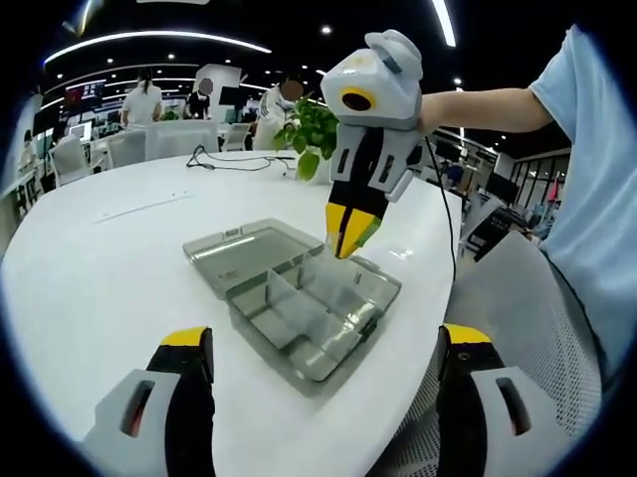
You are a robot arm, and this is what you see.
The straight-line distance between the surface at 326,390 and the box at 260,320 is 99 millimeters.
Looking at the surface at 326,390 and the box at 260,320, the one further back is the box at 260,320.
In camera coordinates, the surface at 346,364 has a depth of 179 millimeters.
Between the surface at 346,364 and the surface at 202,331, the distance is 144 millimeters.
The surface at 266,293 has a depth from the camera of 218 millimeters.
